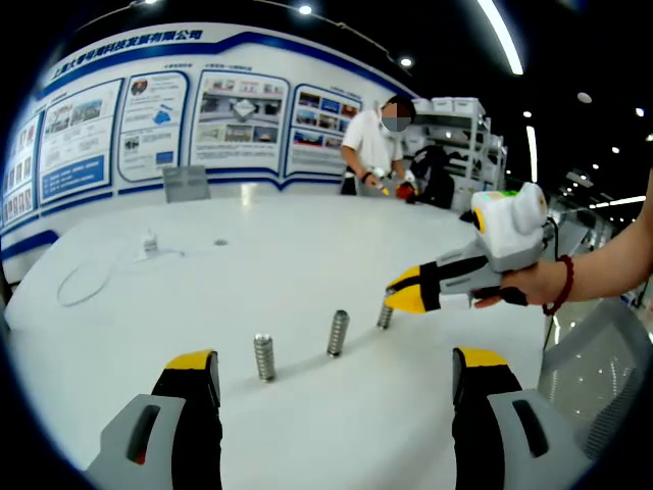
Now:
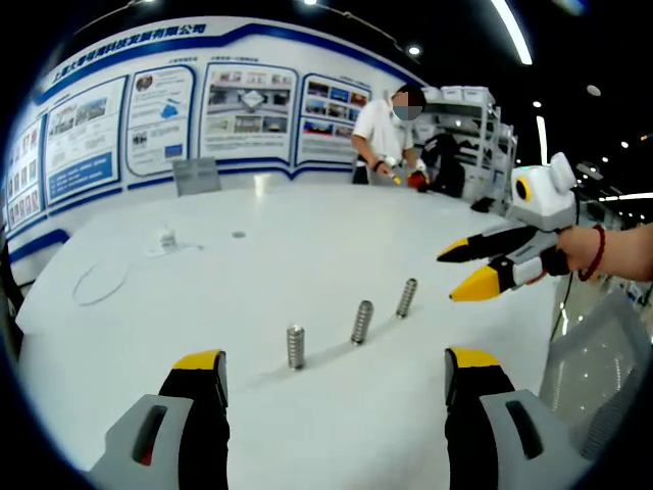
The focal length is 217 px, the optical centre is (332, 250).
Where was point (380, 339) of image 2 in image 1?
[358, 351]
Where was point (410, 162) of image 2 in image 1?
[399, 174]
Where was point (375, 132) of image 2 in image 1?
[364, 143]
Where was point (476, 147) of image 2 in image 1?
[466, 158]
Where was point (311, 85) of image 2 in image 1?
[303, 95]
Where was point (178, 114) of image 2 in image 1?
[170, 121]
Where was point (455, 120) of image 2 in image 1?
[445, 132]
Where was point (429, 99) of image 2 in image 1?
[418, 110]
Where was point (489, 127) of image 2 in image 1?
[478, 138]
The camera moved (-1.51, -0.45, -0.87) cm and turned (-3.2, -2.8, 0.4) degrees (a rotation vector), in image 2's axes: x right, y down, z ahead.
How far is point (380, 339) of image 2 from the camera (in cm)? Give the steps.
In image 1: (358, 351)
Lens distortion: too large to triangulate
Estimated depth ≈ 24.0 cm
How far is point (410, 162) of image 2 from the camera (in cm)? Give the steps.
In image 1: (399, 174)
Lens distortion: too large to triangulate
Estimated depth ≈ 154.9 cm
